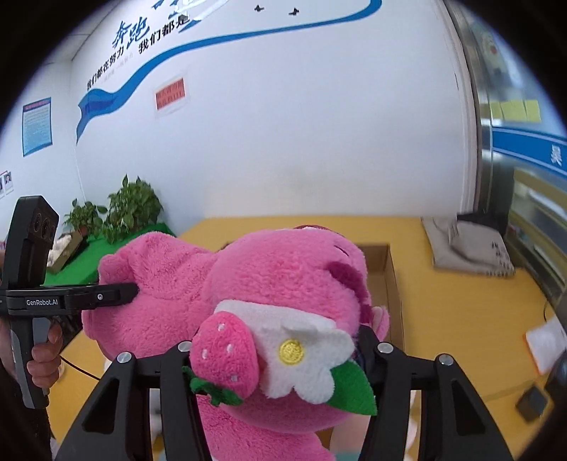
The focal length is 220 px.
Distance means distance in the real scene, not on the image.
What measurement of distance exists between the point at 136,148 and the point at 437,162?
1651 millimetres

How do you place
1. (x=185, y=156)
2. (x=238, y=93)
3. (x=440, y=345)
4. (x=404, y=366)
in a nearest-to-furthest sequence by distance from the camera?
(x=404, y=366) < (x=440, y=345) < (x=238, y=93) < (x=185, y=156)

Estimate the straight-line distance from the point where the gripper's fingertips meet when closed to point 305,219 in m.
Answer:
0.835

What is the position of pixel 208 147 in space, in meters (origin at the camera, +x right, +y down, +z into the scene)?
(-0.376, -0.485, 0.948)

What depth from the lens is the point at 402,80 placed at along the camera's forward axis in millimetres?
573

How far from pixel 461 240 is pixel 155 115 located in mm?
1519

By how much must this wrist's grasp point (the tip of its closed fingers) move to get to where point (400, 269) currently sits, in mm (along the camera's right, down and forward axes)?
(317, 26, 411)

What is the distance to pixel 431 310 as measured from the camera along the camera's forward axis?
389 mm

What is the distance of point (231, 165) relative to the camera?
37.98 inches

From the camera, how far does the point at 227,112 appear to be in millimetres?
839

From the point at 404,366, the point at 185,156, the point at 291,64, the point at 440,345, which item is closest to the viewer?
the point at 404,366

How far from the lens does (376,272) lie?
1.734 feet

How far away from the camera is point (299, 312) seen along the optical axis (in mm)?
83

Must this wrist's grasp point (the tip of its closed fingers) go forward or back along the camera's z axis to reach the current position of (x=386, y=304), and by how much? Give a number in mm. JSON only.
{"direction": "forward", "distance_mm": 299}

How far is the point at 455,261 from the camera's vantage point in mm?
475

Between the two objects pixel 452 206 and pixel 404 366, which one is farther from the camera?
pixel 452 206

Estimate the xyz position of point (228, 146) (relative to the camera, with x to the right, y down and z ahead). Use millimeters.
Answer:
(-262, -466, 921)

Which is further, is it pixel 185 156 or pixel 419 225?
pixel 185 156

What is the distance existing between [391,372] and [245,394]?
5.4 cm

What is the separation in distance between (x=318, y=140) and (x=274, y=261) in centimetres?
84.1

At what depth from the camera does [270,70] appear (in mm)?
696

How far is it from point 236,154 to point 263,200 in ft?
0.839

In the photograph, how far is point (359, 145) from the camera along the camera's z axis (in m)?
0.769

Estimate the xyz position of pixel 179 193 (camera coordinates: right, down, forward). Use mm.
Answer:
(-608, -308, 1128)

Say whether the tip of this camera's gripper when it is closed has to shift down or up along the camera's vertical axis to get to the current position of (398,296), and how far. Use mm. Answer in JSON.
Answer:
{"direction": "down", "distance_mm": 51}

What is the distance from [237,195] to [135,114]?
0.918 metres
